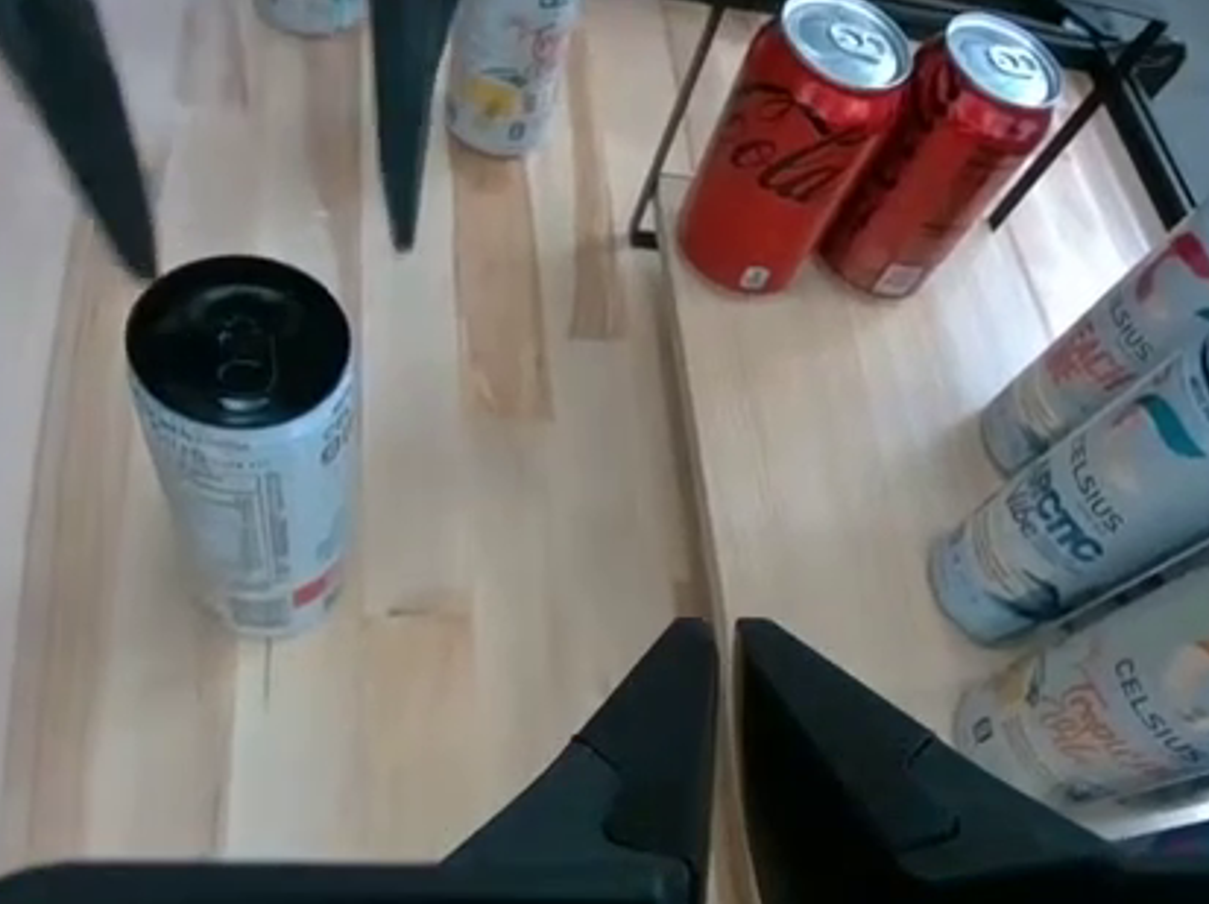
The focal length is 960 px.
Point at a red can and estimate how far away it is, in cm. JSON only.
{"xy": [809, 115], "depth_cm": 36.1}
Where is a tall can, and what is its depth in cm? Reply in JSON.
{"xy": [241, 355], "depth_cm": 24.4}
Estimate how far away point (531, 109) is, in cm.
48.9
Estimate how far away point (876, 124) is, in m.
0.366
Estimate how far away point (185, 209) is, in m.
0.442
